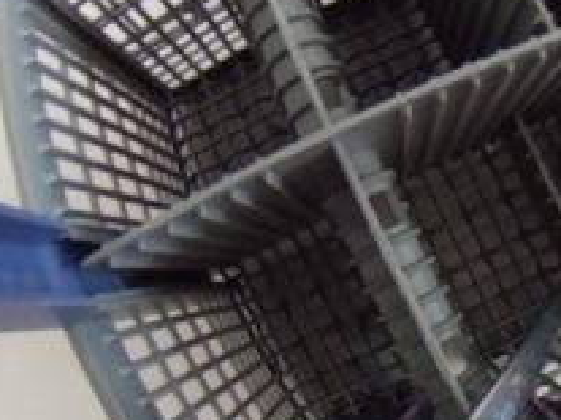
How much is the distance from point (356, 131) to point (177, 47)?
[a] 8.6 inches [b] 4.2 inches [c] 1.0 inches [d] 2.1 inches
b

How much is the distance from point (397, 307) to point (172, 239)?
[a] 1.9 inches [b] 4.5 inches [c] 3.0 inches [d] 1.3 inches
a

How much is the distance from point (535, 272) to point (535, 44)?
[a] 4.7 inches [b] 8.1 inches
a

